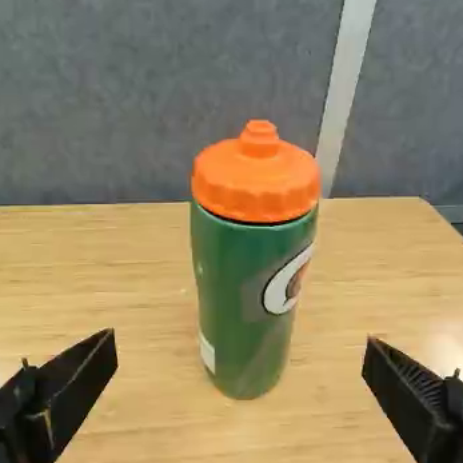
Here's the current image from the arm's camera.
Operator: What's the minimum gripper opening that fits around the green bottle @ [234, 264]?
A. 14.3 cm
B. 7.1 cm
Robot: B. 7.1 cm
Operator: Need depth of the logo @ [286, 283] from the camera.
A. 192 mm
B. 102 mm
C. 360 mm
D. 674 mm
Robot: A. 192 mm
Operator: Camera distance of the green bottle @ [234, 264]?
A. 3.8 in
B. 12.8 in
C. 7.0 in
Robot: C. 7.0 in
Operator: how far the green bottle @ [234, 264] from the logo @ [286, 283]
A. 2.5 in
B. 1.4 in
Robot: B. 1.4 in
